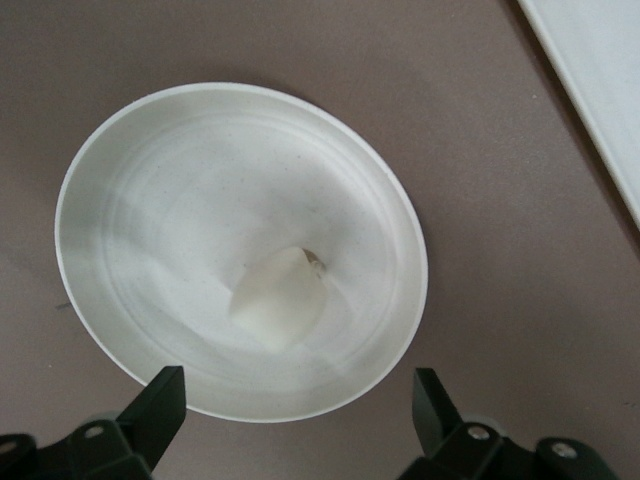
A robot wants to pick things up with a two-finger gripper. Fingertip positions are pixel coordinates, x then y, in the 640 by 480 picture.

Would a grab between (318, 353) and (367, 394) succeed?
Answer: Yes

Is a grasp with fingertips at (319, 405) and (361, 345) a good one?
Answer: No

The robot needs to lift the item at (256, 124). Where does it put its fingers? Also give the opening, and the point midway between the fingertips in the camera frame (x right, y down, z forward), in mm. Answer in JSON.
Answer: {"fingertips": [[328, 293], [428, 358]], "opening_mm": 75, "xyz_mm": [34, 49, 229]}

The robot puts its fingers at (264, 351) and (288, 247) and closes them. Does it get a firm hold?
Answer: No

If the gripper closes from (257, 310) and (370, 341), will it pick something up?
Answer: No

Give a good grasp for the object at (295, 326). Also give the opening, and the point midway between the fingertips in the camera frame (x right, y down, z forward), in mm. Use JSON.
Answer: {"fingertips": [[248, 249], [300, 351]], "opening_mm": 74, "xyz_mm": [-28, 34, 229]}

